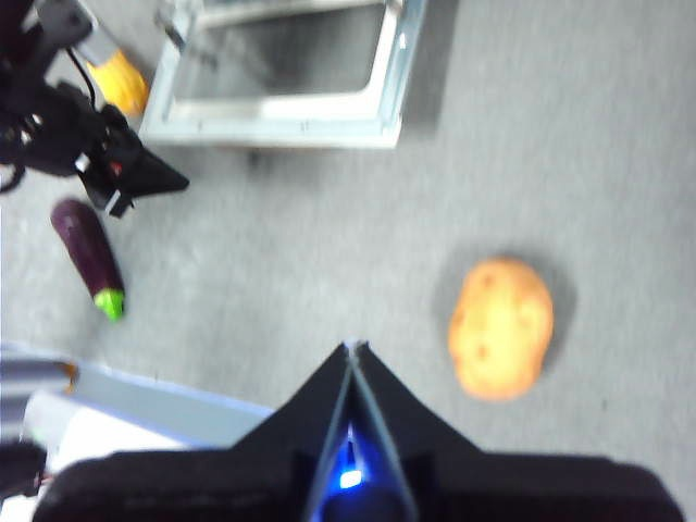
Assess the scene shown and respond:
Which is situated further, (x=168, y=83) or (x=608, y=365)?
(x=168, y=83)

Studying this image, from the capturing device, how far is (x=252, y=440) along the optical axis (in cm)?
8.1

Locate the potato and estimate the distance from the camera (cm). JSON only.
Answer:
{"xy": [502, 325], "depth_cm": 31.3}

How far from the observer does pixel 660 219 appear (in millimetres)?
328

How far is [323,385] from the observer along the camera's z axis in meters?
0.102

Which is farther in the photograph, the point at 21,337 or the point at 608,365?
the point at 21,337

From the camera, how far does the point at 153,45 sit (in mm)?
595

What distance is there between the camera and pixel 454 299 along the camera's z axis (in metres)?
0.383

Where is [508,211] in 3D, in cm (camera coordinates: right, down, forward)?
(11.5, -3.7, 37.3)

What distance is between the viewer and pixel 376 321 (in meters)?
0.410

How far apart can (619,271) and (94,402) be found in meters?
0.536

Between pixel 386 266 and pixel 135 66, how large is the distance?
16.82 inches

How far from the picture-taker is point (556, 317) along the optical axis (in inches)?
13.70

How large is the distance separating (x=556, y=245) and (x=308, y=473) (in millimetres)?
327

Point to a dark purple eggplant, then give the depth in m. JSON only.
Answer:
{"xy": [89, 257], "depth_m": 0.538}

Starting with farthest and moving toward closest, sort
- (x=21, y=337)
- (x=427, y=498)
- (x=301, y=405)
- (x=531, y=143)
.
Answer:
(x=21, y=337)
(x=531, y=143)
(x=301, y=405)
(x=427, y=498)

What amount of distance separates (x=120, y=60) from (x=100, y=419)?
40.8 centimetres

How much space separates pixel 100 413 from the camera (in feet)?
1.765

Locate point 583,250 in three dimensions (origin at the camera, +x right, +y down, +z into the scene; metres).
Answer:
(0.159, -0.006, 0.346)
